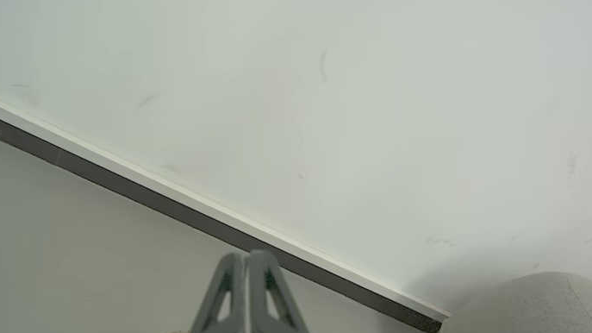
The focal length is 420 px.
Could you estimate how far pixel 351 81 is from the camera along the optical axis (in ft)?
2.144

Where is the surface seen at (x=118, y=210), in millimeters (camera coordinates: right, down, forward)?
(-312, 76, 707)

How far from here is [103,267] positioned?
599 millimetres

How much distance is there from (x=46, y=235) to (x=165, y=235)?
20.1cm

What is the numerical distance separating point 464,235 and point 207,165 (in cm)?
48.1

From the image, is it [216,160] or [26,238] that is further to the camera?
[216,160]

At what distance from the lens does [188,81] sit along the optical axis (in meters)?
0.645

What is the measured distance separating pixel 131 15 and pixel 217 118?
0.188 meters

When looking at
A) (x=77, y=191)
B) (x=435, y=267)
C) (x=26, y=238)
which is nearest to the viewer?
(x=26, y=238)

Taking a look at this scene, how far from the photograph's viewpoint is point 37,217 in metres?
0.600

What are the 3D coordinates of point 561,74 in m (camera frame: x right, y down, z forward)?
(0.366, -0.124, 0.656)

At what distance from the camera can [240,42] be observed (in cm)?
62.0

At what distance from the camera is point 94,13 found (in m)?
0.591

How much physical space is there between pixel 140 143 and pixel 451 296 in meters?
0.686

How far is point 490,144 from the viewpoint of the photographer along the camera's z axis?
708 mm

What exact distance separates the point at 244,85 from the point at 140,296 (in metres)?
0.356

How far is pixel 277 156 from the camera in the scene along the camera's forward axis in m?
0.713

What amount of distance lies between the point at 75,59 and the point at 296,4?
0.332m

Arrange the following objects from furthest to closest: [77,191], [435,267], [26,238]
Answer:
[435,267], [77,191], [26,238]

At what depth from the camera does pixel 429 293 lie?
87.9cm

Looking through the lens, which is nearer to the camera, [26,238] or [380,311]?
[26,238]

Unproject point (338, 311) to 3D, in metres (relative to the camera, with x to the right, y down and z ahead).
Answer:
(0.086, 0.288, 0.827)

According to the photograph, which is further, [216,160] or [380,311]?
[380,311]
